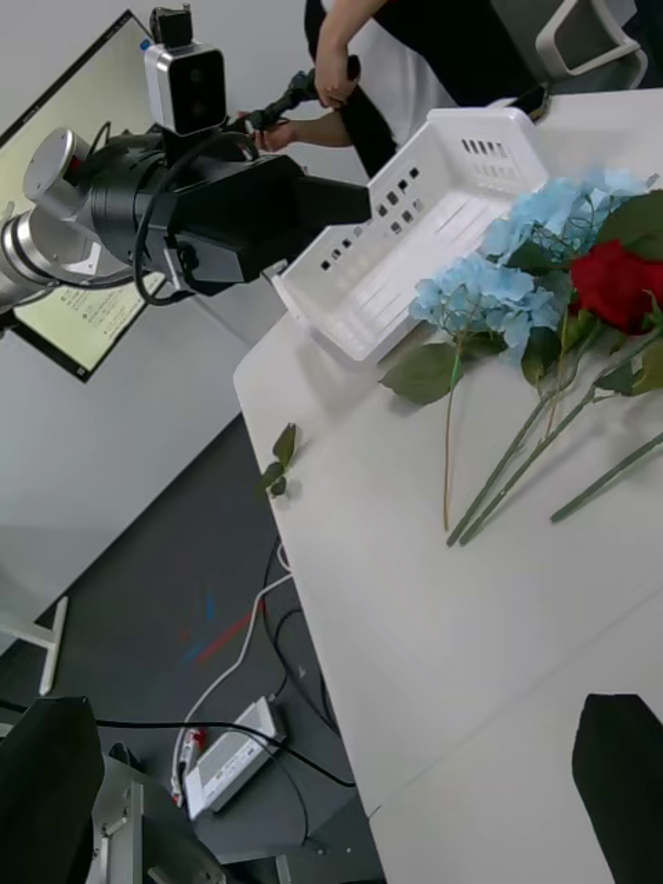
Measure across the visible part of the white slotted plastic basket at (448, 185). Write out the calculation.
True size ≈ 36.3 cm
Opposite edges: (312, 334), (522, 115)
Size in the image = √((522 − 312)² + (334 − 115)²) = 303 px
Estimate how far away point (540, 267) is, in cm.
54.4
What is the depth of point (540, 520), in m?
0.454
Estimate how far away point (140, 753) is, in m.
1.847
